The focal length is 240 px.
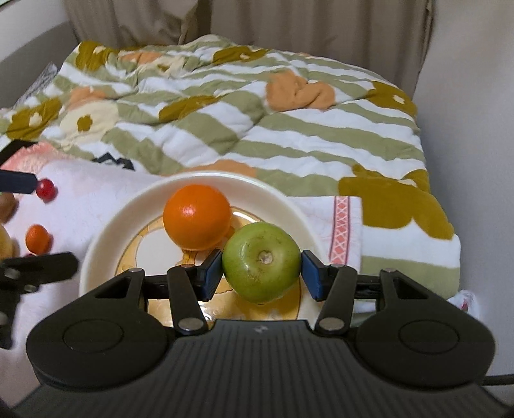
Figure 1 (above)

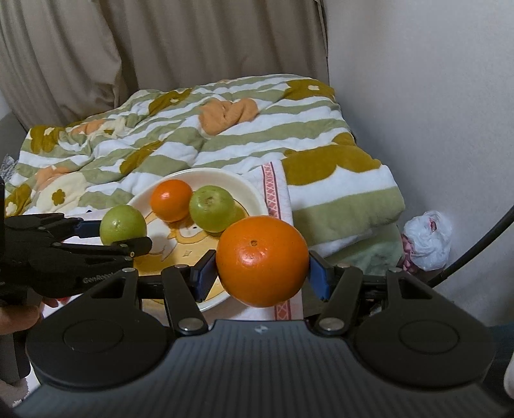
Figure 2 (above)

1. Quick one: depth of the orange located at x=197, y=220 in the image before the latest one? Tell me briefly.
It's about 18cm away.
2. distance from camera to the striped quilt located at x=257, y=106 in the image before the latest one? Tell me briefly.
Looks like 63cm.
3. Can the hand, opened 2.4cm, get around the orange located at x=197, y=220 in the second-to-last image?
no
